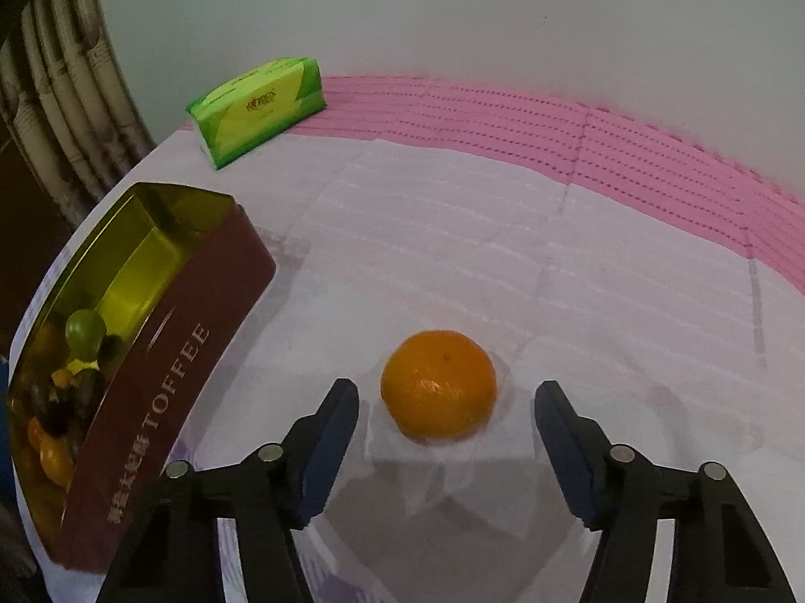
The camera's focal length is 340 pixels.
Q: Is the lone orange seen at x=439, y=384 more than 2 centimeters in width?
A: Yep
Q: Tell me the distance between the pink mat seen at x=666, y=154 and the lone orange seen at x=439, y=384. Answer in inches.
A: 11 inches
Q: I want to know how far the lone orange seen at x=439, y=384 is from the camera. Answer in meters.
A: 0.11 meters
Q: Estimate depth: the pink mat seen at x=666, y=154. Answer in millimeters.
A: 232 millimeters
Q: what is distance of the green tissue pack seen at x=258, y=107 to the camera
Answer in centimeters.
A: 25 centimeters
